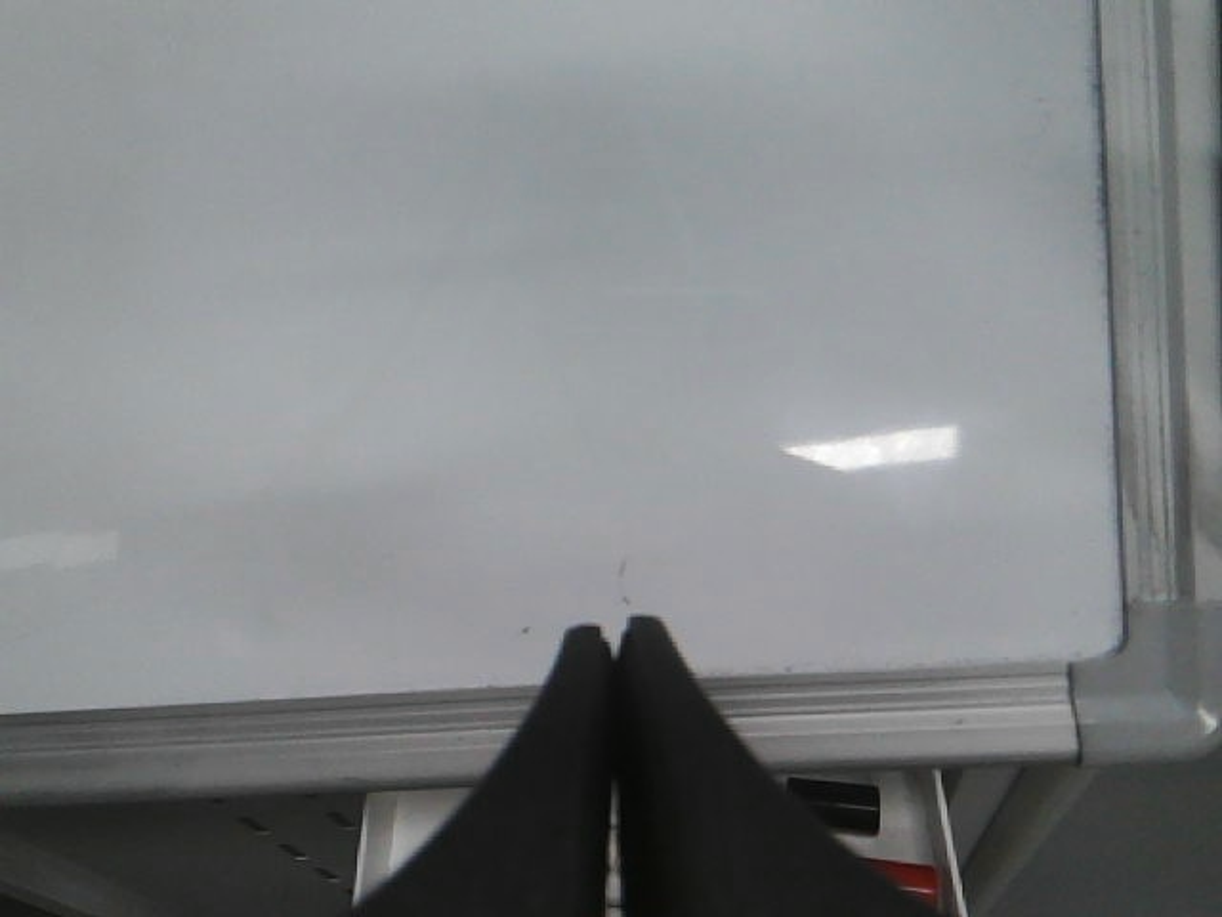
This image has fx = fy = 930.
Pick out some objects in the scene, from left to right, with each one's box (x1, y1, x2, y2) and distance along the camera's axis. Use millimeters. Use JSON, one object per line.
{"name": "white drawer", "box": [355, 770, 966, 917], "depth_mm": 319}
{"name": "black cylindrical object", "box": [787, 778, 880, 835], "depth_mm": 318}

